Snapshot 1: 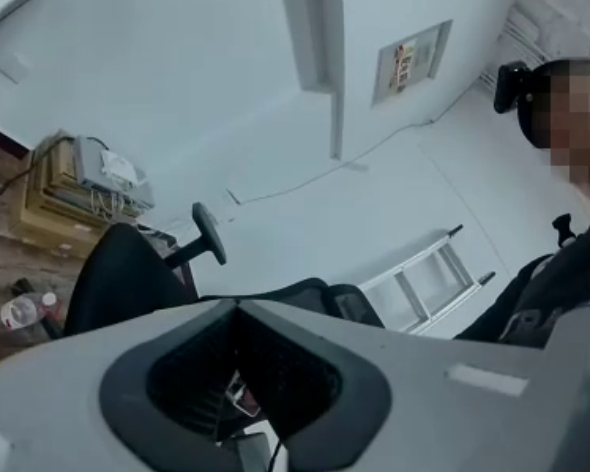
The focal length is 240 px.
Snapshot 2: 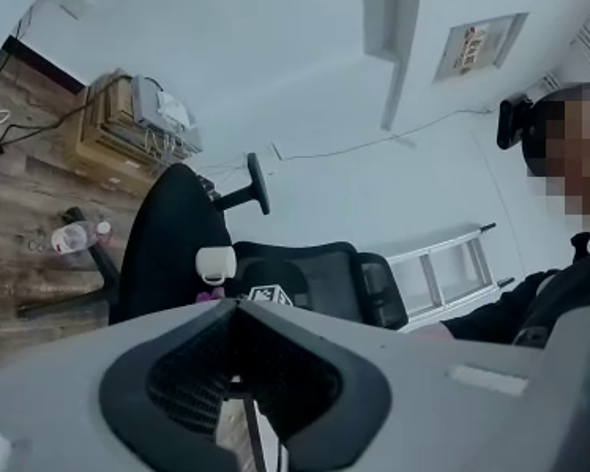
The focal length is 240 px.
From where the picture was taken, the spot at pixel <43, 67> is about 1.4 feet away.
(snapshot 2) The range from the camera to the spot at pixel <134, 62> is 2.0 feet.
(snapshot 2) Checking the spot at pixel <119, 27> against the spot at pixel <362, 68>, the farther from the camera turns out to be the spot at pixel <362, 68>.
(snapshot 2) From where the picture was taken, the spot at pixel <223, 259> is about 2.0 feet away.
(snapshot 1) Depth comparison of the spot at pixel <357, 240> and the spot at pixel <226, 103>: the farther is the spot at pixel <357, 240>.
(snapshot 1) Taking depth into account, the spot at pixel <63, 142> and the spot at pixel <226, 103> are 2.3 feet apart.
